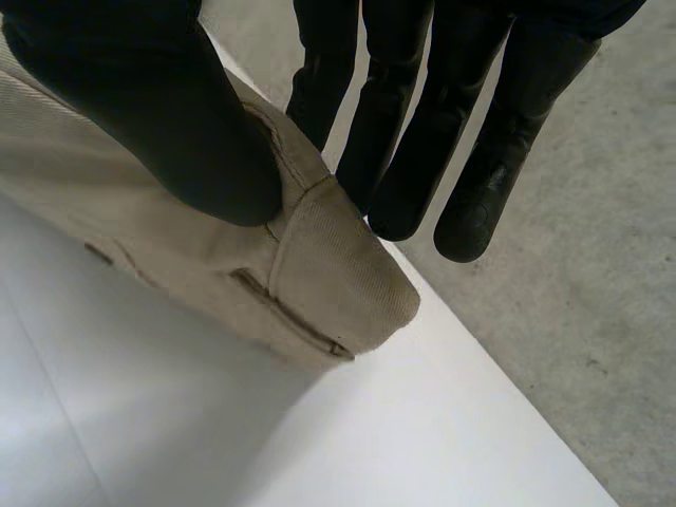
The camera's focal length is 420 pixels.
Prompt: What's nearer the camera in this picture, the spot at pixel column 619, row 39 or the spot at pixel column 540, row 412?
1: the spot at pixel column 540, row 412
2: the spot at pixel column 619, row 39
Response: 2

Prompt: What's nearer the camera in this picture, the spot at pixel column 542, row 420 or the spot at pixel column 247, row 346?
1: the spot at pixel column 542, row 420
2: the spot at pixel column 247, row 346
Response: 2

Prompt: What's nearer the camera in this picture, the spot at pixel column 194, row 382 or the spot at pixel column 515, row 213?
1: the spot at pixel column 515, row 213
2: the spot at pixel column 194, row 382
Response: 2

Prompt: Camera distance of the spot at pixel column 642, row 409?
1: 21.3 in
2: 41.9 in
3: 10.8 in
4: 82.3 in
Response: 1

